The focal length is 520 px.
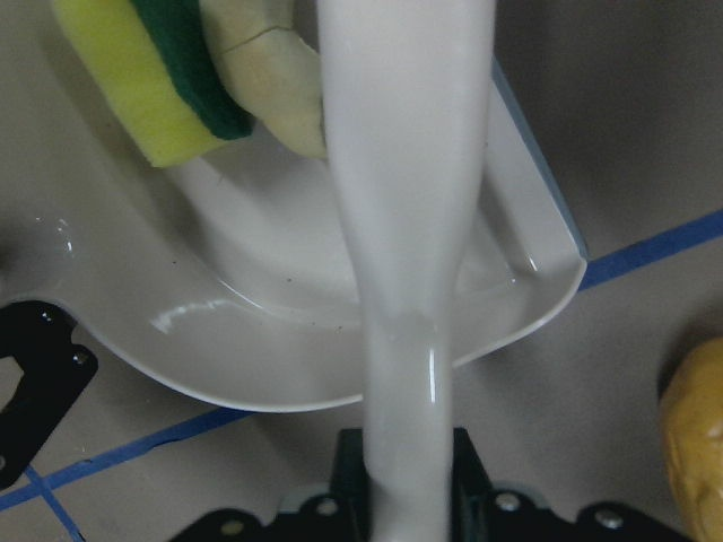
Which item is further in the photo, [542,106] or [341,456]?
[542,106]

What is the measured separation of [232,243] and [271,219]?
0.022 meters

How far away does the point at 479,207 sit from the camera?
0.677 feet

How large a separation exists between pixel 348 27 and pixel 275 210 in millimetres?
124

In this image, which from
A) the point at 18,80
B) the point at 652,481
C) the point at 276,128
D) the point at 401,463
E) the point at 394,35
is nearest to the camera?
the point at 394,35

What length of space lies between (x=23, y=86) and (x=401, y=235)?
16.3 centimetres

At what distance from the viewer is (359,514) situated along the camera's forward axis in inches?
4.93

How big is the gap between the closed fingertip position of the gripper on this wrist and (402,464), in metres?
0.036

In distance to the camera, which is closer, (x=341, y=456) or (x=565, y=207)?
(x=341, y=456)

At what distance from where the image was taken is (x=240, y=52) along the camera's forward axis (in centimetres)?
15.6

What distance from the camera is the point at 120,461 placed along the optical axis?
298 millimetres

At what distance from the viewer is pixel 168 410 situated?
27.8 centimetres

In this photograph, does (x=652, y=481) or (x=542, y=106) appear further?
(x=652, y=481)

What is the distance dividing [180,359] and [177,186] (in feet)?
0.248

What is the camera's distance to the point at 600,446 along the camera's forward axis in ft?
0.758

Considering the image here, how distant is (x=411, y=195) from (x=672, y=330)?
151mm

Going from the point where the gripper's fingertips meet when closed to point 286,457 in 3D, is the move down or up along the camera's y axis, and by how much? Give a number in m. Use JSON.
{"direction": "down", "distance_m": 0.039}

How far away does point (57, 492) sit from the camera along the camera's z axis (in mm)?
319

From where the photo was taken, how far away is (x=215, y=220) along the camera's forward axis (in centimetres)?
22.9

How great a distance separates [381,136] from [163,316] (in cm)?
13.9

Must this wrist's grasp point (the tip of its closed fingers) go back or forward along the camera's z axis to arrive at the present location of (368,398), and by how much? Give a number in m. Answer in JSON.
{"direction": "back", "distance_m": 0.031}

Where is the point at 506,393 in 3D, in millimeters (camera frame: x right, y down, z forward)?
(61, 56, 232)

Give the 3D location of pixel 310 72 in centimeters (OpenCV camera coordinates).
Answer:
(-1.8, -5.9, 15.7)

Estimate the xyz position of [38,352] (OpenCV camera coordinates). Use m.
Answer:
(-0.112, 0.029, 0.177)

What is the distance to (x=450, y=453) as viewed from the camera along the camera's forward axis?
128 mm

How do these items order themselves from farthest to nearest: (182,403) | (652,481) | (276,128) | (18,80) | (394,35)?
1. (182,403)
2. (652,481)
3. (18,80)
4. (276,128)
5. (394,35)

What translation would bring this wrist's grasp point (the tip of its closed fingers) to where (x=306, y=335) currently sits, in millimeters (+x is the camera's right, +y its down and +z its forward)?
(-37, -31, 63)
